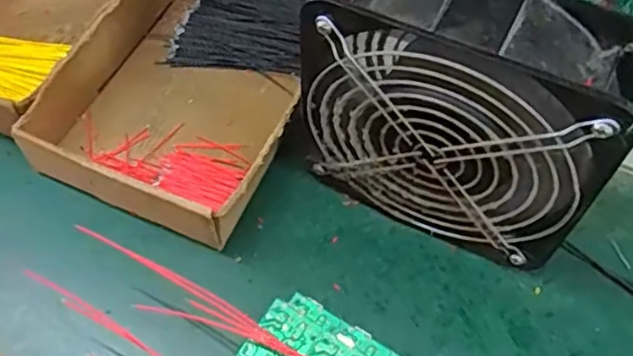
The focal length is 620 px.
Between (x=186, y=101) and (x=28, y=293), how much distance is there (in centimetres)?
16.2

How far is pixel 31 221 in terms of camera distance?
15.22 inches

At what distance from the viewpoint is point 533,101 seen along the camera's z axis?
0.260 metres

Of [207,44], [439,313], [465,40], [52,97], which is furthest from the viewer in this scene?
[207,44]

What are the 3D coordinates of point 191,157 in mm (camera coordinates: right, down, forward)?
(-82, -13, 400)

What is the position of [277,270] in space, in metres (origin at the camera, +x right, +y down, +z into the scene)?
(-0.024, 0.054, 0.366)

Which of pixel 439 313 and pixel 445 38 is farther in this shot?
pixel 439 313

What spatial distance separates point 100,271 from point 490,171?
23.1cm

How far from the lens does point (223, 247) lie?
371mm

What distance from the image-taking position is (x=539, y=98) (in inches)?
10.17

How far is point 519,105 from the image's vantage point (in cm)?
26.3

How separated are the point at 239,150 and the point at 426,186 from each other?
133 millimetres

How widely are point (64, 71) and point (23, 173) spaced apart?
2.97 inches

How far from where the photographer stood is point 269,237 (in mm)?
377

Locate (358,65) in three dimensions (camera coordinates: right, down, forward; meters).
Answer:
(0.019, -0.053, 0.289)

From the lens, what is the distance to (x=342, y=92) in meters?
0.311

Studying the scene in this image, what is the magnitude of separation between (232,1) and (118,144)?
5.73 inches

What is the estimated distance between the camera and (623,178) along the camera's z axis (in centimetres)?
40.6

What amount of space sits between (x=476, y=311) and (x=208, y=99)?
222 millimetres

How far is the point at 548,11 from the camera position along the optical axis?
274mm

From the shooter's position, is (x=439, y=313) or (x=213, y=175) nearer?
(x=439, y=313)

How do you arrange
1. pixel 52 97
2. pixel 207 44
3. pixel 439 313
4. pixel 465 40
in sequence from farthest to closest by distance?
1. pixel 207 44
2. pixel 52 97
3. pixel 439 313
4. pixel 465 40
